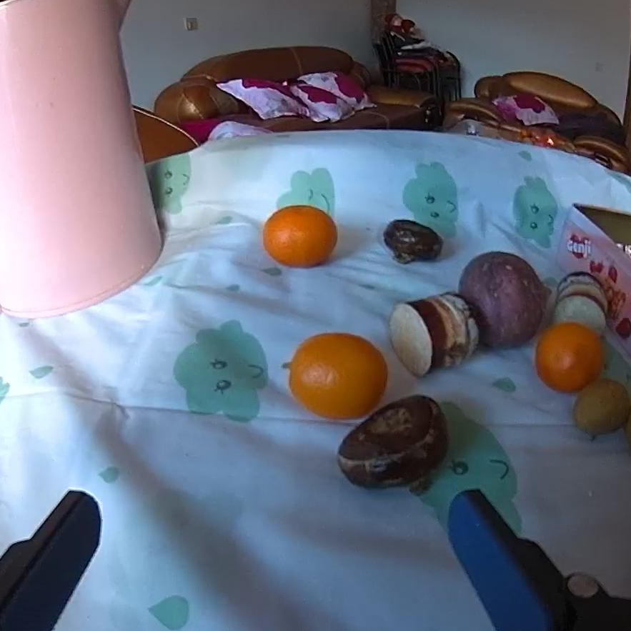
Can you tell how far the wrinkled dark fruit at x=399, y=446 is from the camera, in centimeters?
13.7 cm.
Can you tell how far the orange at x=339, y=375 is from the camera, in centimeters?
16.7 cm.
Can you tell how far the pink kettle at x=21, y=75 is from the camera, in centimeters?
16.5 cm.
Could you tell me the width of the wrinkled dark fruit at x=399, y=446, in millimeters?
40 mm.
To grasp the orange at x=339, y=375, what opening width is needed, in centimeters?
3.9 cm.
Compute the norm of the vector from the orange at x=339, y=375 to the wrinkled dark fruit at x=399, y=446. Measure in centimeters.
4.1 cm.
